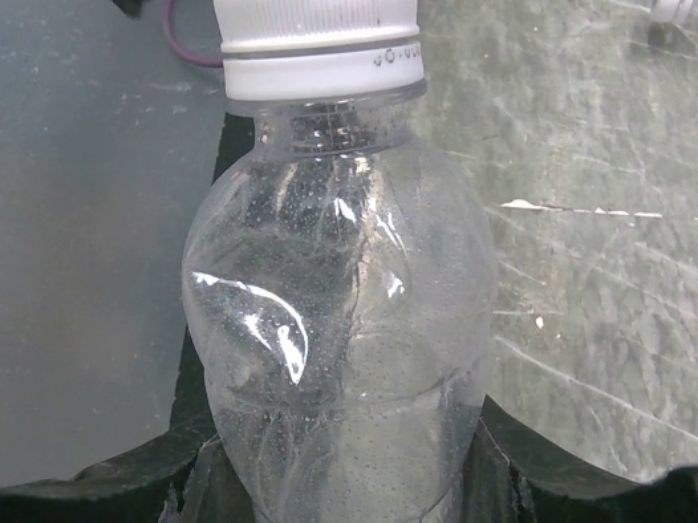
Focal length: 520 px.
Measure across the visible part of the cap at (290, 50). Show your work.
True size ≈ 2.9 cm
Edges: (222, 50), (419, 50)
Size in pixels = 419 - 222 = 197 px
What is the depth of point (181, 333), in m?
0.381
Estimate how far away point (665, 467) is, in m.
0.331
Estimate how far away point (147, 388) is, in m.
0.376
